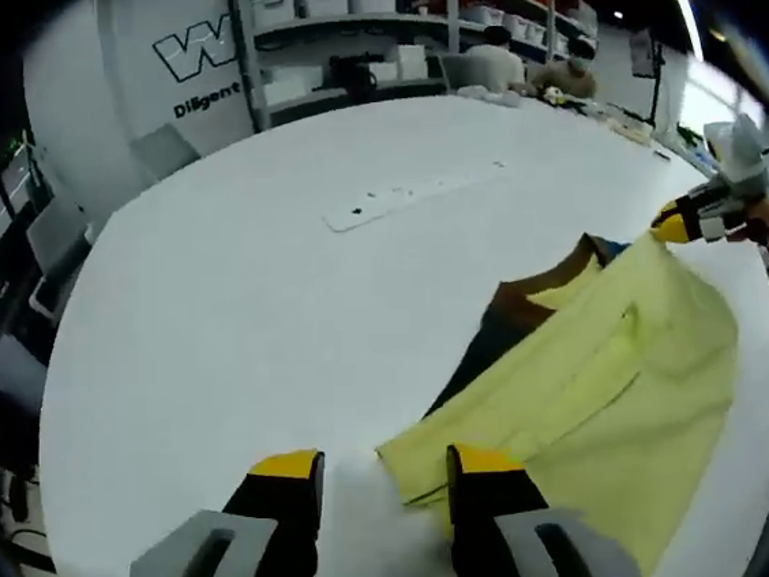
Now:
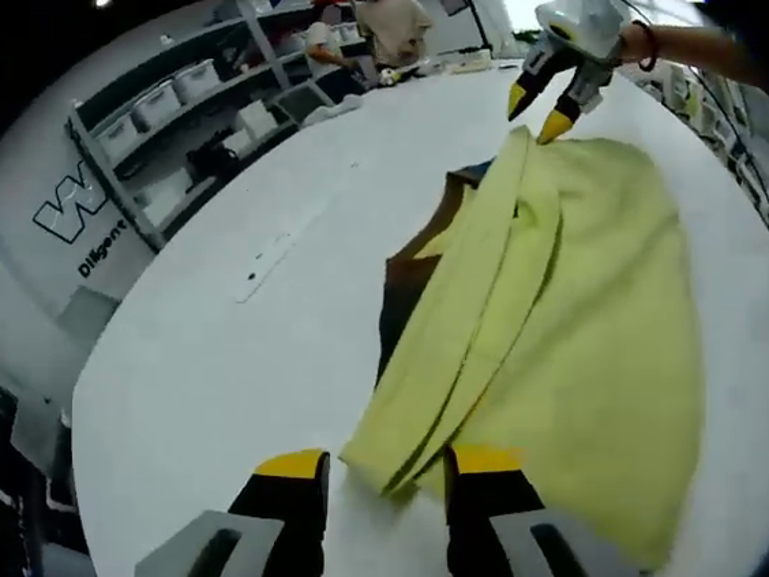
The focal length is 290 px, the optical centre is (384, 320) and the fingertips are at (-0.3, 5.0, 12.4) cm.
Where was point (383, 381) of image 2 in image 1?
[440, 411]
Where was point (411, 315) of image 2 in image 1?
[502, 354]
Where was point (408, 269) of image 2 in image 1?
[517, 305]
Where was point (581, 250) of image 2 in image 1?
[654, 385]
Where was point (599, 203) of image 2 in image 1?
[683, 352]
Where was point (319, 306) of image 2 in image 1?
[416, 286]
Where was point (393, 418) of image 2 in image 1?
[434, 448]
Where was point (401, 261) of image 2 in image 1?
[513, 292]
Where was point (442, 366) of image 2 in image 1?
[497, 426]
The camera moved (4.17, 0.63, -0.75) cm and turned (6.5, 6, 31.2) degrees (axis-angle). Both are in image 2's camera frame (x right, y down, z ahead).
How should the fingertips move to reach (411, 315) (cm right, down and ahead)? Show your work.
Match in image 1: (502, 354)
Lens distortion: too large to triangulate
Depth ≈ 17.1 cm
Right of the camera = (x − centre x) × depth / focal length = (411 − 384) × 17.1 / 290 = 1.6 cm
Down from the camera = (y − centre y) × depth / focal length = (315 − 320) × 17.1 / 290 = -0.3 cm
From the fingertips = (right, down, depth) − fingertips = (1.6, -0.3, 17.1) − (-0.3, 5.0, 12.4) = (1.9, -5.3, 4.7) cm
Between the fingers? no
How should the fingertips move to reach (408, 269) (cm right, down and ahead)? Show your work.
Match in image 1: (517, 305)
Lens distortion: too large to triangulate
Depth ≈ 19.8 cm
Right of the camera = (x − centre x) × depth / focal length = (408 − 384) × 19.8 / 290 = 1.6 cm
Down from the camera = (y − centre y) × depth / focal length = (269 − 320) × 19.8 / 290 = -3.5 cm
From the fingertips = (right, down, depth) − fingertips = (1.6, -3.5, 19.8) − (-0.3, 5.0, 12.4) = (1.9, -8.5, 7.4) cm
Between the fingers? no
